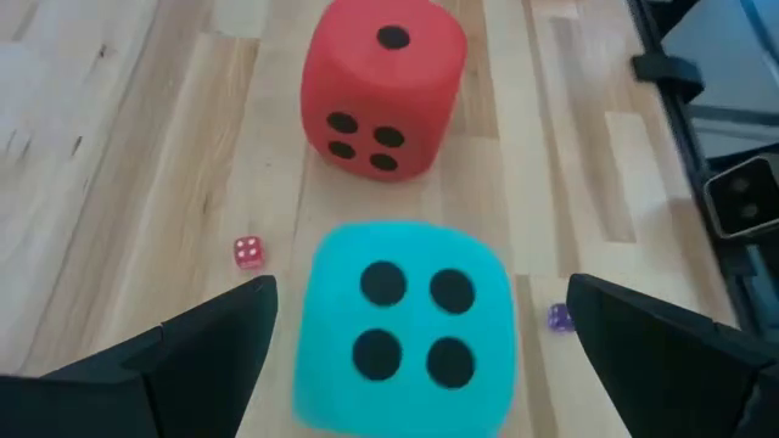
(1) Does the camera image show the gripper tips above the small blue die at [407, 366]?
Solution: yes
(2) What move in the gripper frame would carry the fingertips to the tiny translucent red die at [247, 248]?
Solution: left 0.089 m, down 0.031 m, forward 0.099 m
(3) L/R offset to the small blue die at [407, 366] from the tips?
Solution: left 0.005 m
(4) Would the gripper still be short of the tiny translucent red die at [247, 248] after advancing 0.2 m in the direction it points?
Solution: no
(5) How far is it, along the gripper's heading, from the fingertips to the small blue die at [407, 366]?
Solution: approximately 0.012 m
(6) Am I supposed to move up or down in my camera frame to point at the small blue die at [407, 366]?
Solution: down
